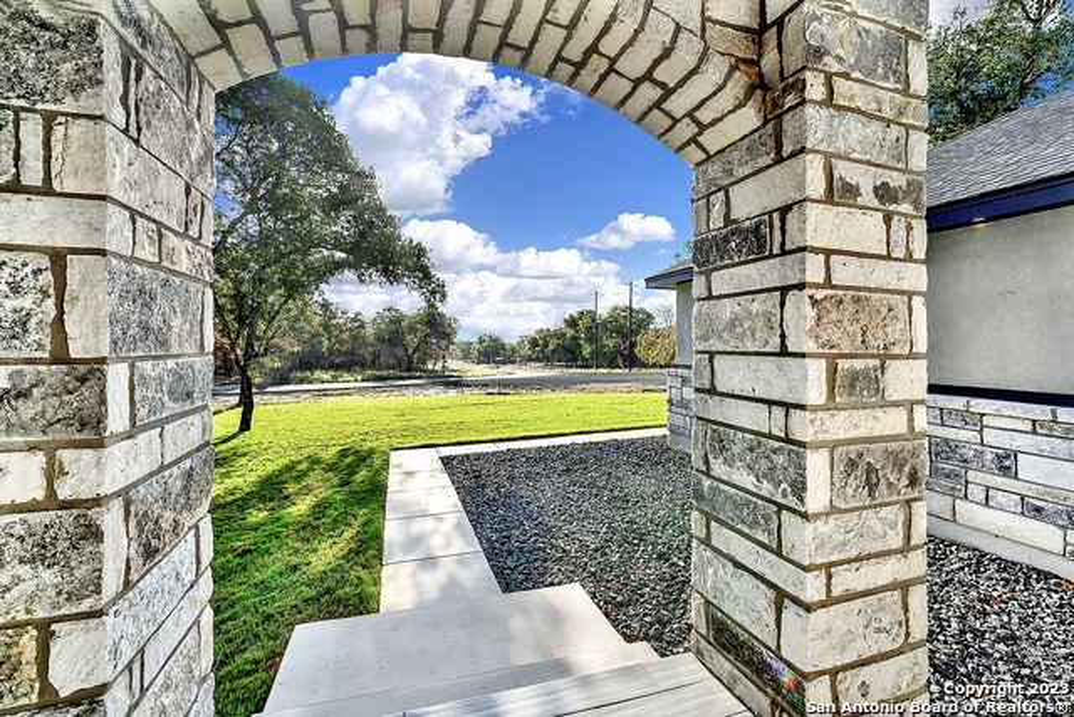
In this image, the depth of the concrete slab at (437, 581) is roughly 15.3 feet.
